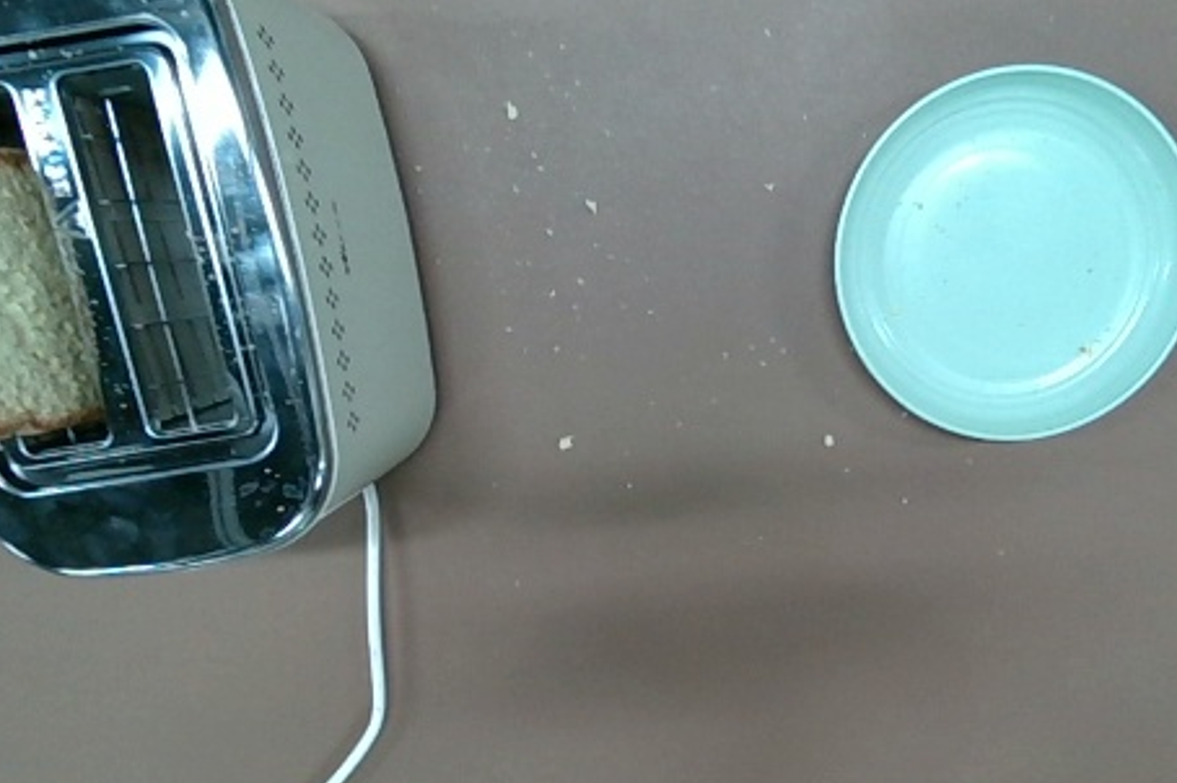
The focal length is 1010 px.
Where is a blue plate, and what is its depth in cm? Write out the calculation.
Pixel: (1020, 224)
Edge pixels: (885, 387), (1154, 118)
Size in the image = sqrt((1154 - 885)**2 + (387 - 118)**2) = 380 px
Real size ~ 19.8 cm
Depth = focal length * real size / size in the image = 1010 * 19.8 / 380 = 52.6 cm
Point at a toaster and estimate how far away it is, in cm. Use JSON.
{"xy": [195, 117], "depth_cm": 36.9}
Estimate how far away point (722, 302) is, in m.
0.56
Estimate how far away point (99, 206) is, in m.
0.38
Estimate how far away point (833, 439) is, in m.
0.58
